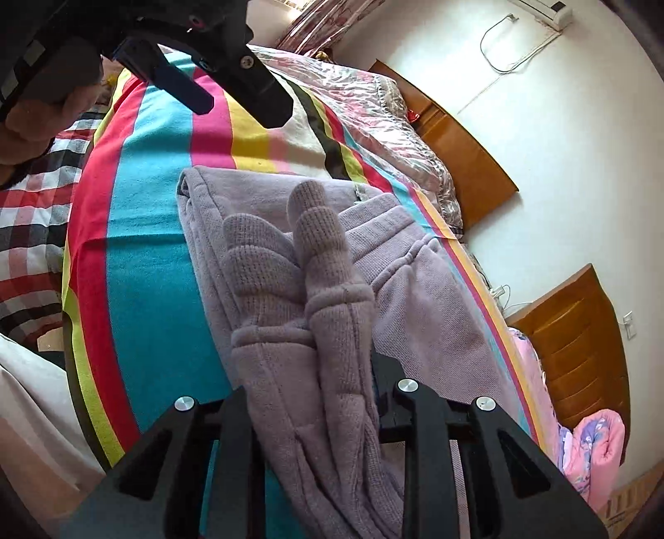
Looking through the camera, point (513, 195) is about 1.206 m away.
In the depth comparison of point (450, 344) and point (324, 303), the closer one is point (324, 303).
When point (278, 148) and point (361, 414) are compared by camera distance, the farther is point (278, 148).
The depth of point (337, 130) is 0.446 m.
The camera is separated from point (357, 103) by 1.286 m.
The straight-line distance between point (324, 303) and point (337, 130) is 0.464 m.
